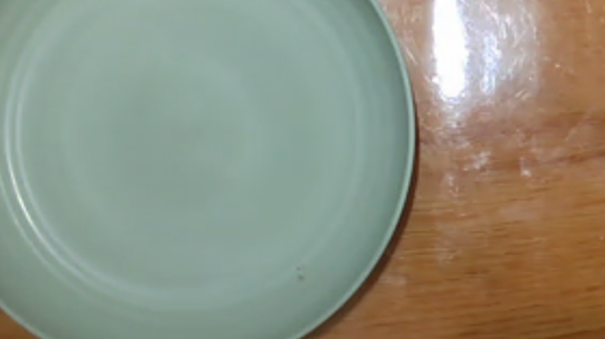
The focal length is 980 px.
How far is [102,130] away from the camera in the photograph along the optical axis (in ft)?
1.452

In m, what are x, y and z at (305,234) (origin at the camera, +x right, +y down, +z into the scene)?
(0.001, 0.028, 0.427)

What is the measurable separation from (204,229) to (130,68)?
0.076 metres

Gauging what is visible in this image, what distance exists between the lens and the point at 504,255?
417 millimetres

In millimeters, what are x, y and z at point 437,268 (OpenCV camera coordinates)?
(58, 43, 422)

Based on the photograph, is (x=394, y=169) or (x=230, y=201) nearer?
(x=394, y=169)

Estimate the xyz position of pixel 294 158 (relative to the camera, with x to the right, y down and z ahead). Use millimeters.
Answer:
(-3, -5, 429)

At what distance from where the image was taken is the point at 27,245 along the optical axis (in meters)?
0.440

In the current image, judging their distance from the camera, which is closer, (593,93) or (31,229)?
(593,93)

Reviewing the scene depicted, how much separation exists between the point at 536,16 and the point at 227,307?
0.183m

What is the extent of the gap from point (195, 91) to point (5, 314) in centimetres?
12.8

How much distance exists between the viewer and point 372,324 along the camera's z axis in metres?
0.426

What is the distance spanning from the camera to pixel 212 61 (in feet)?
1.430

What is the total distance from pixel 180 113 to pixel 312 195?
6.7cm

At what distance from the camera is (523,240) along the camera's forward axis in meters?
0.416

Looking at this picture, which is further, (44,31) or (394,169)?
(44,31)

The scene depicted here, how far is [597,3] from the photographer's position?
0.412 metres

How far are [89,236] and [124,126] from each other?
0.050 meters

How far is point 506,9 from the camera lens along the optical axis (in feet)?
1.374

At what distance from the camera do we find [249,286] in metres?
0.429
